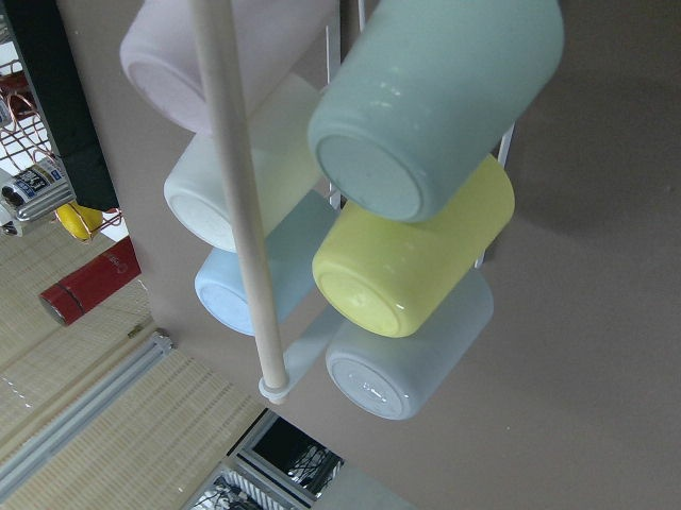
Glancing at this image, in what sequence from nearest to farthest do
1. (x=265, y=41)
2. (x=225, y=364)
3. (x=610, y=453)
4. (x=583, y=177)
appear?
(x=265, y=41) → (x=583, y=177) → (x=610, y=453) → (x=225, y=364)

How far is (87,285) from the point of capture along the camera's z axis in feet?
2.464

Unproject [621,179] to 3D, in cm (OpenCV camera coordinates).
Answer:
(16.0, -4.5, 28.2)

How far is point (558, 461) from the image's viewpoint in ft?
1.517

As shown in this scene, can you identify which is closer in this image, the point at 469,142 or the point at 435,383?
the point at 469,142

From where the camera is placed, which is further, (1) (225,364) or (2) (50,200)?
(1) (225,364)

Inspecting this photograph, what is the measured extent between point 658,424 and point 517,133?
249mm

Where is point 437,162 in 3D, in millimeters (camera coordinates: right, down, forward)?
(31, -31, 158)

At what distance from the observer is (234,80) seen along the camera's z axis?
0.169m

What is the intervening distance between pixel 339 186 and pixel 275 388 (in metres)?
0.151

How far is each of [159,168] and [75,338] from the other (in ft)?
3.449

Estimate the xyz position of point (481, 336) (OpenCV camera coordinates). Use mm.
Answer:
(120, 67, 423)

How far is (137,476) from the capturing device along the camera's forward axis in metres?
1.192

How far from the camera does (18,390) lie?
51.35 inches

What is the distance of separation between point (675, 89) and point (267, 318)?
0.762 ft

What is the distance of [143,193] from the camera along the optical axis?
0.621 meters

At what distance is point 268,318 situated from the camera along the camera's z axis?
252mm

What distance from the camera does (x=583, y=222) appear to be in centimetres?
31.0

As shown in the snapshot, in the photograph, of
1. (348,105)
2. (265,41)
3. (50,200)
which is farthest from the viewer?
(50,200)

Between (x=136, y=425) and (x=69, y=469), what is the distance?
0.555 feet

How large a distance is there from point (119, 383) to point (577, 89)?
0.792 meters

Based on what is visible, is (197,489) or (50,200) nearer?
(50,200)

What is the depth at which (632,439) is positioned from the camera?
393 mm
